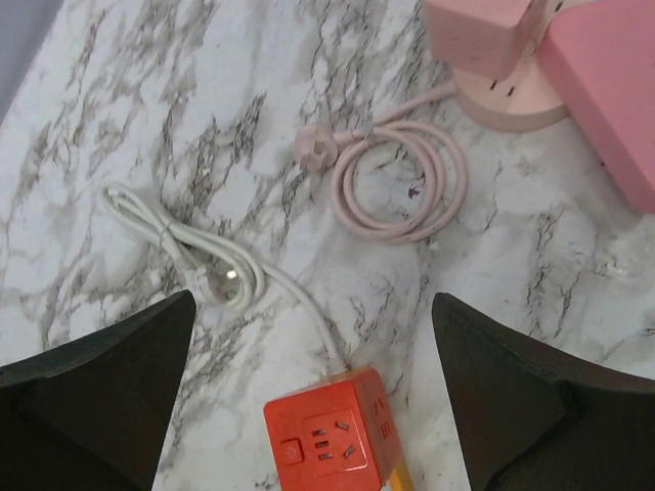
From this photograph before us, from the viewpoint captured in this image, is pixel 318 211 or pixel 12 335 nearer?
pixel 318 211

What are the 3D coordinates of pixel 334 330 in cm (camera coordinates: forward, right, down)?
(32.1, 0.3, 6.4)

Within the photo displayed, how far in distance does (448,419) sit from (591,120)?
0.720 feet

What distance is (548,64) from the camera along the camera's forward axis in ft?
0.852

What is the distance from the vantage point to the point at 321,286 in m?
0.329

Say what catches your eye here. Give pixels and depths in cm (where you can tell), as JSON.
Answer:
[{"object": "thin white cable", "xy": [165, 230]}, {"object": "orange block-shaped power strip", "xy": [328, 435], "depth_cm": 22.0}, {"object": "pink plug", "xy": [318, 148], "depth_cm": 31.7}, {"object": "white plug", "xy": [208, 287], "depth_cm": 30.8}]

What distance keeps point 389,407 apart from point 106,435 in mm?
211

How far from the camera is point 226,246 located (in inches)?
13.48

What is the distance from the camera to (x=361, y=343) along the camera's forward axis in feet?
1.026

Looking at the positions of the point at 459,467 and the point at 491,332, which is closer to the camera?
the point at 491,332

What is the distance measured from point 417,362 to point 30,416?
0.263 m

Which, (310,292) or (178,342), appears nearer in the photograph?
(178,342)

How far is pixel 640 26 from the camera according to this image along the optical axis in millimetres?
230

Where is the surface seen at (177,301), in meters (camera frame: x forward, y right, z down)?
(0.134, -0.051, 0.017)

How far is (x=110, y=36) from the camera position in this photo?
450 millimetres

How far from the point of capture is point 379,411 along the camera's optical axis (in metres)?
0.245

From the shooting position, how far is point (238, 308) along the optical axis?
33.5 centimetres

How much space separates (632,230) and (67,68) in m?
0.585
